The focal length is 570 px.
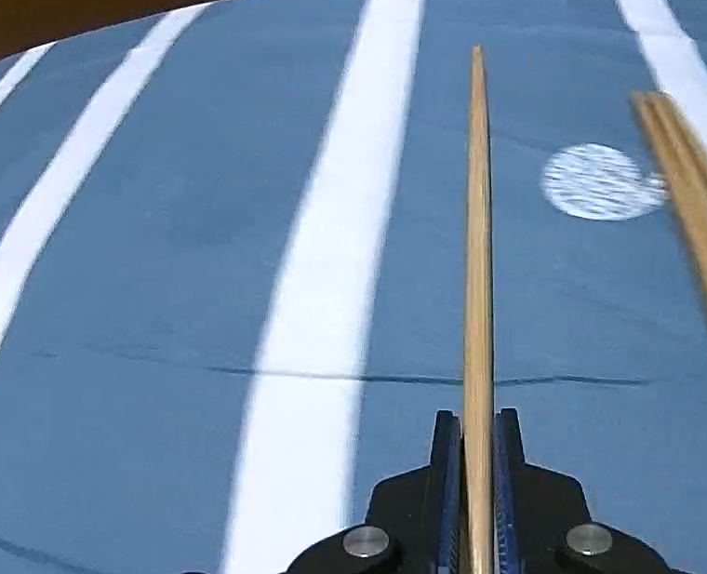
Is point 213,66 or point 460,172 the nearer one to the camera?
point 460,172

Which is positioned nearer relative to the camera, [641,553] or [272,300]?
[641,553]

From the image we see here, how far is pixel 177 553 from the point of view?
124 mm

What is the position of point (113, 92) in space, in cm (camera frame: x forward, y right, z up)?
(26.7, -12.8, 9.7)

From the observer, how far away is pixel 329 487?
0.422 ft

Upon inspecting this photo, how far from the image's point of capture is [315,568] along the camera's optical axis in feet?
0.236

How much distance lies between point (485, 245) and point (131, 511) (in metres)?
0.121

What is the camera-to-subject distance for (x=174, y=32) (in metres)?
0.297

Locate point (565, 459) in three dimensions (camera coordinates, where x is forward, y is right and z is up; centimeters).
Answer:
(12.1, 4.7, -4.0)

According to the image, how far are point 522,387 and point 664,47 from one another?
19.2 cm

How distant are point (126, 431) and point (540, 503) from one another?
11.4cm

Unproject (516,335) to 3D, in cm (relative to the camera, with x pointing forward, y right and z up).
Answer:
(14.4, 4.2, -1.3)

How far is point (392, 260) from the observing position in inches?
6.57

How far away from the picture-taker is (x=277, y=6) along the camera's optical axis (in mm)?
293

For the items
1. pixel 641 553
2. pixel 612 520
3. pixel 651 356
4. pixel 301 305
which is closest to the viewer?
pixel 641 553

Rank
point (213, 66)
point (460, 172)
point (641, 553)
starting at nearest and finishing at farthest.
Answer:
point (641, 553)
point (460, 172)
point (213, 66)

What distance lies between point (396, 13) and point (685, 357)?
21.9cm

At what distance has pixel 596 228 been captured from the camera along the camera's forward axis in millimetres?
162

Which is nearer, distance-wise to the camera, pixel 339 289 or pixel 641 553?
pixel 641 553

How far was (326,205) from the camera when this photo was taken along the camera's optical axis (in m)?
0.186

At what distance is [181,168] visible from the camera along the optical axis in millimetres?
214

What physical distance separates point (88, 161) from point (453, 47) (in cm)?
16.9
